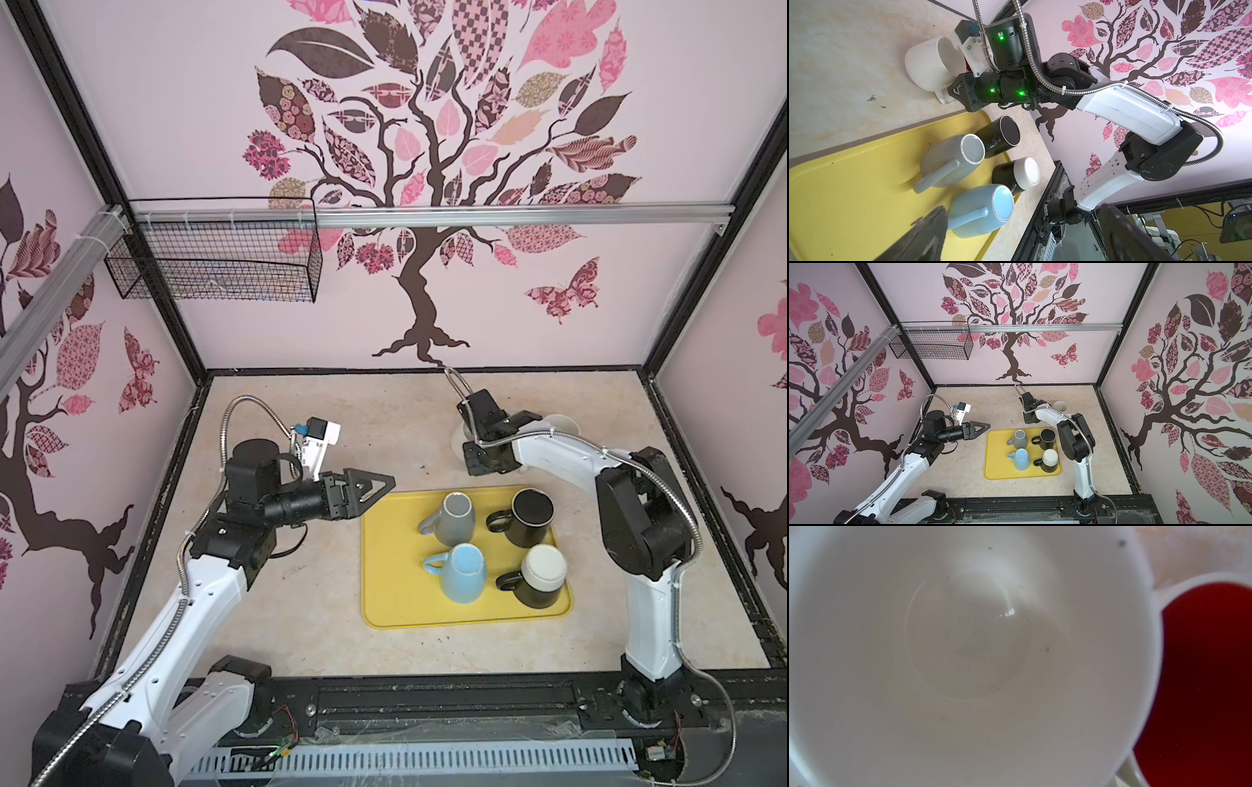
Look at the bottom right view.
the red-lined mug at 1212,701 observed depth:
3.9 inches
the red-lined mug at 1212,701 side relative to gripper (left/right):
right
wrist-cam vertical offset from the gripper axis to the red-lined mug at 1212,701:
1.1 inches up
